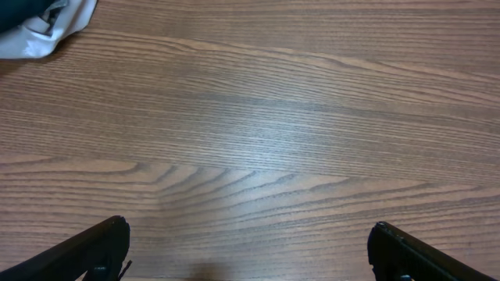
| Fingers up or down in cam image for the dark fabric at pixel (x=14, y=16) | Up |
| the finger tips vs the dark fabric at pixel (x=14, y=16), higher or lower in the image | Lower |
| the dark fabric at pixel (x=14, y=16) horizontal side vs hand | Left |
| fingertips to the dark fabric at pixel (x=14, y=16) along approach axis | 19.6 cm |
